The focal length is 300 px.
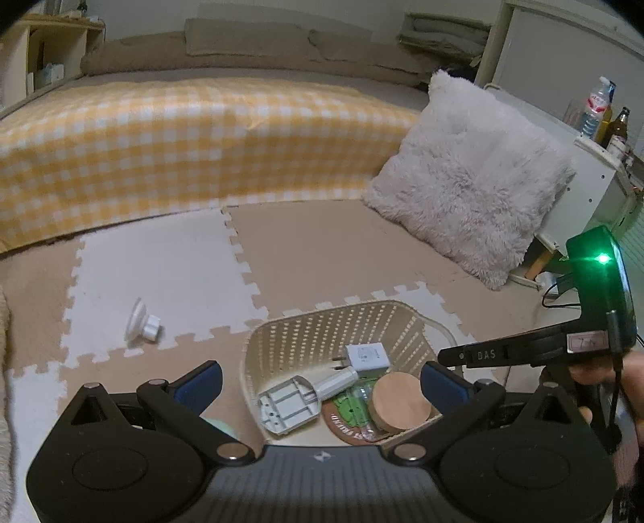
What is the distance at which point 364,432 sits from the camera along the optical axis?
0.939 feet

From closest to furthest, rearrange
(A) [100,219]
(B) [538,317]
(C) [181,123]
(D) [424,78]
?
(C) [181,123]
(A) [100,219]
(B) [538,317]
(D) [424,78]

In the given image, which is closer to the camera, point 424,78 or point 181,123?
point 181,123

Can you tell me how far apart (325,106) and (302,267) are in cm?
30.7

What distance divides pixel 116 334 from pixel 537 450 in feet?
1.353

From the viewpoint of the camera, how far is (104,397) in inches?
2.91

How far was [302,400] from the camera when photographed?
290 millimetres

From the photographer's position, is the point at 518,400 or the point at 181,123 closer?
the point at 518,400

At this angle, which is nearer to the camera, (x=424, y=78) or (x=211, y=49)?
(x=211, y=49)

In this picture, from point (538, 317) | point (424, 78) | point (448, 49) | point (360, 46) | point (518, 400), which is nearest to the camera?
point (518, 400)

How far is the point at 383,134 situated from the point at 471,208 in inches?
9.22

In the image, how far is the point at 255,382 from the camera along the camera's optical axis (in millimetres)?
298

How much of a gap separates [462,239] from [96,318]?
62.6 cm

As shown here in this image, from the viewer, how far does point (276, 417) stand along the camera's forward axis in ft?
0.920

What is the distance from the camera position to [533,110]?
1.514ft

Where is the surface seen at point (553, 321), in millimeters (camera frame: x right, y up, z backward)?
(383, -47, -385)

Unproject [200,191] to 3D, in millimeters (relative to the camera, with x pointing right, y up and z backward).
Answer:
(-223, 188, -500)

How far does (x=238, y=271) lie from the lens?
0.438 m

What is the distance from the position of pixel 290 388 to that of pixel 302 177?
43.7 cm

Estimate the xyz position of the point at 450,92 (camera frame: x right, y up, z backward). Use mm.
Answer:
(269, 420, -481)

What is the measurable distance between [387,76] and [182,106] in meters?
1.647

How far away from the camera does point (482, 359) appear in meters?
0.194

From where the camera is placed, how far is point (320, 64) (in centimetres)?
128.6
